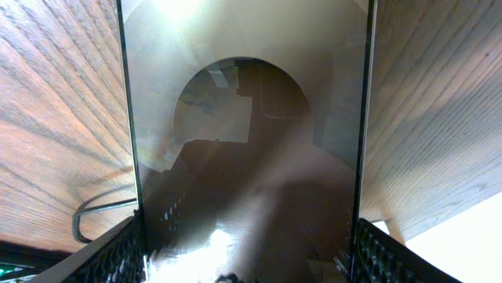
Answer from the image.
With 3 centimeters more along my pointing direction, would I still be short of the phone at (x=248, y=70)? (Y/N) N.
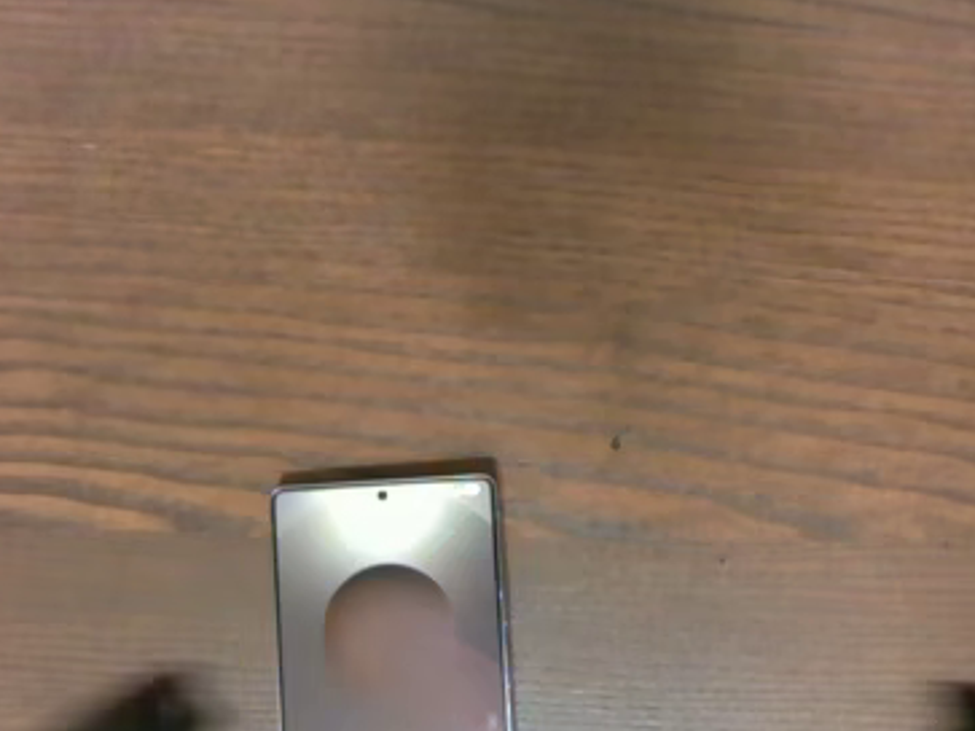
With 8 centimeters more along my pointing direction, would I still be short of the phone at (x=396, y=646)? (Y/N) Y.
